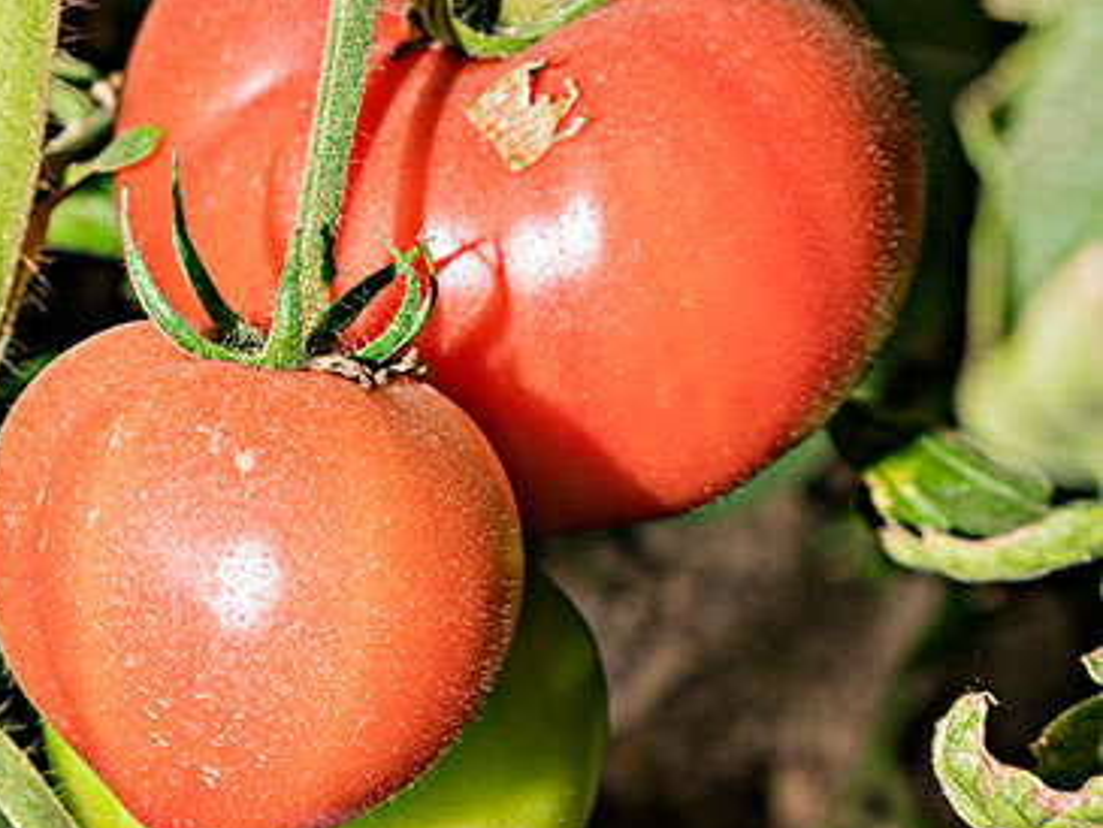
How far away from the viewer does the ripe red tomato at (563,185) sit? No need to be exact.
about 412 millimeters
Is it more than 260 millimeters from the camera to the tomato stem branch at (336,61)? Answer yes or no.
yes
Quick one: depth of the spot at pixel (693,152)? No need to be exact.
about 412 millimeters
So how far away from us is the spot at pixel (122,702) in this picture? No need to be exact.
about 388 millimeters
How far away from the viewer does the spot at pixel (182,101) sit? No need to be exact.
about 435 millimeters
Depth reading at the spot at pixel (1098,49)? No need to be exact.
about 545 millimeters
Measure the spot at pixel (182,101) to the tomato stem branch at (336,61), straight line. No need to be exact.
about 46 millimeters
